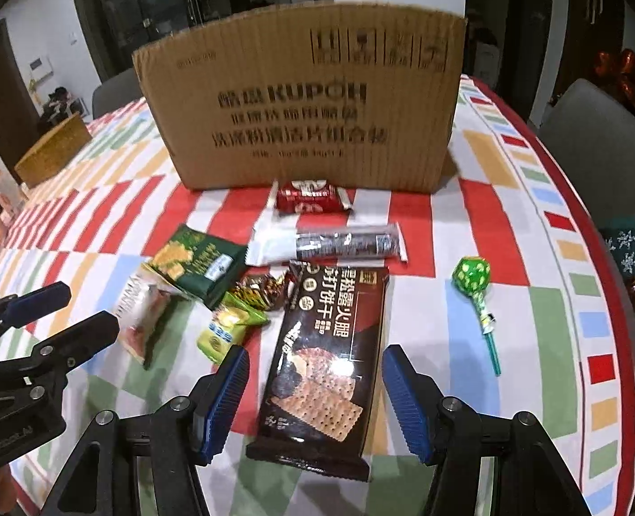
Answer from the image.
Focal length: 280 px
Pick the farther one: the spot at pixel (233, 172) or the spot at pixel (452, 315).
The spot at pixel (233, 172)
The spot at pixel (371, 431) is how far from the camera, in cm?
11.8 cm
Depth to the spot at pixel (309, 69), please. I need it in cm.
14.1 cm
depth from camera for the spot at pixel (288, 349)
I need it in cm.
13.6 cm
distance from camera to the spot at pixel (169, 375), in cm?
14.3 cm
